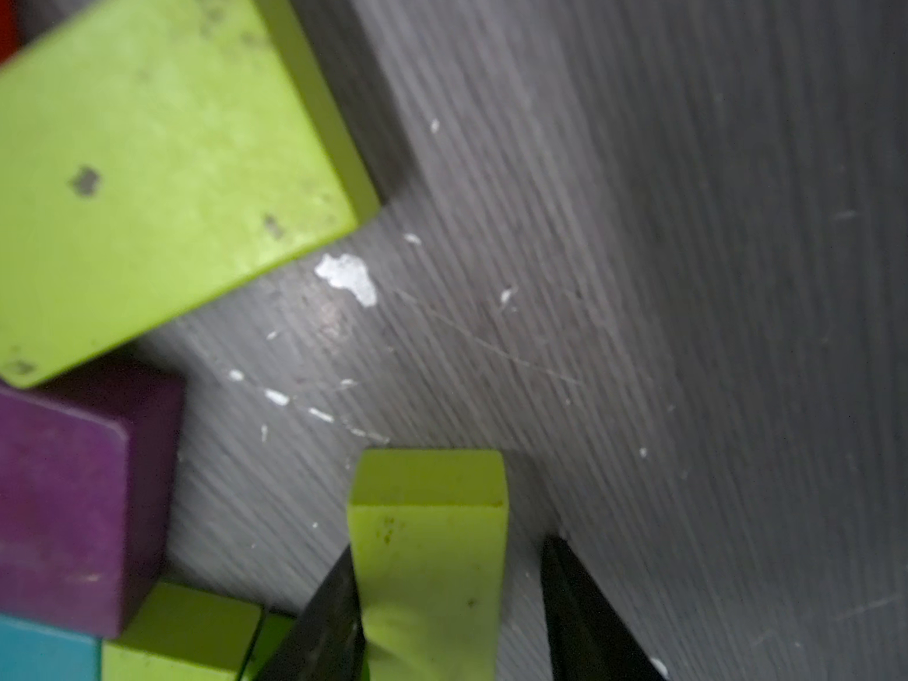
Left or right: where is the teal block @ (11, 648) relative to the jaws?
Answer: Left.
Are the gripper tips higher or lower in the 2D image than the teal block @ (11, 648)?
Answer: Higher.
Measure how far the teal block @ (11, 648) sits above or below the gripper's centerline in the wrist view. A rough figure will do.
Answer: Down by 0.01 metres.
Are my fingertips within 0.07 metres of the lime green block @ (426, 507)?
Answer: Yes.
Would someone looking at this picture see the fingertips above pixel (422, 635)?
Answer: Yes.
